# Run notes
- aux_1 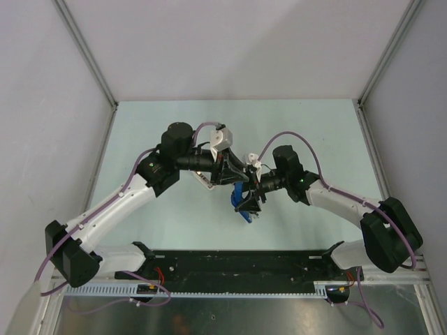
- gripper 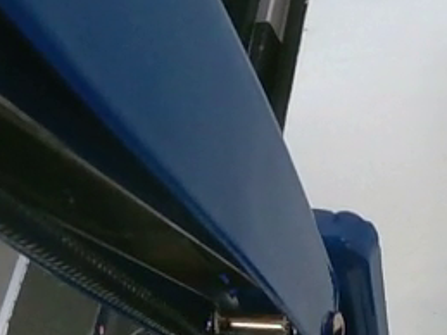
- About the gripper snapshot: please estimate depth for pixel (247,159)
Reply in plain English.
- I'd estimate 7.3 centimetres.
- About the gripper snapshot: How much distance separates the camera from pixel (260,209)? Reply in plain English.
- Estimated at 7.6 centimetres.
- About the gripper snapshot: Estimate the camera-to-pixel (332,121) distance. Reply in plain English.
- Estimated at 37.2 centimetres.
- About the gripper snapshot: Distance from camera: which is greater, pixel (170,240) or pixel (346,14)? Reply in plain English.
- That would be pixel (346,14).
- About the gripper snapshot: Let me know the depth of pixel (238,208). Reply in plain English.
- 7.2 centimetres, roughly.
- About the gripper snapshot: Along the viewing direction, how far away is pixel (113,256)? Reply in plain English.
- Approximately 7.3 centimetres.
